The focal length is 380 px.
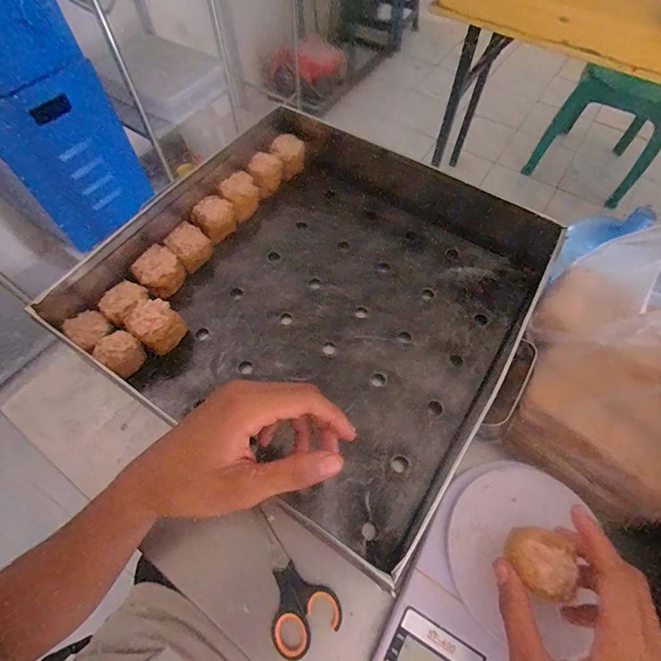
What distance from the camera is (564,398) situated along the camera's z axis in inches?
12.08

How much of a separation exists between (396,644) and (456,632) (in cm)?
4.9

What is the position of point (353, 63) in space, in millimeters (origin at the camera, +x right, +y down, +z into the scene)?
(131, -1499, 2123)

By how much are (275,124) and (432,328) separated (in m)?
0.338

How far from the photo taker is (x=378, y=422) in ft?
1.287

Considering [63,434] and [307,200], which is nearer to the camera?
[63,434]

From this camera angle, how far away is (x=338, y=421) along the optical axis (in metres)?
0.266

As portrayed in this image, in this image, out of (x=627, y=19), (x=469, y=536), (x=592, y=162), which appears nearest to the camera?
(x=469, y=536)

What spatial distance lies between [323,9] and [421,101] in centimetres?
69.6

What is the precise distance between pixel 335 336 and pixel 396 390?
96 mm

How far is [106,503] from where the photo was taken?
267 mm

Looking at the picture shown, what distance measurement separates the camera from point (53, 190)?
1.141 metres

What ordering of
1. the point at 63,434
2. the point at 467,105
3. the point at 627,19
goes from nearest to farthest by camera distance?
1. the point at 63,434
2. the point at 627,19
3. the point at 467,105

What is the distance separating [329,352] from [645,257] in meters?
0.316

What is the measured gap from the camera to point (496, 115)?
2.214 meters

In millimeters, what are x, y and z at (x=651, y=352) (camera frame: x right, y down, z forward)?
(196, 13, 230)

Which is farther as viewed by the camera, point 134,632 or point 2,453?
point 2,453

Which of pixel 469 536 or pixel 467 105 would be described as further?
pixel 467 105

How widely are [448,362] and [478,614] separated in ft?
0.745

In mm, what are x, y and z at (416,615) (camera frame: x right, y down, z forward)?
(70, 232, 307)

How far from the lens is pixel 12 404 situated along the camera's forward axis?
1.344 ft

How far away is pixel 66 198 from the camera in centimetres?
119.5

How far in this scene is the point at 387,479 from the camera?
14.32 inches
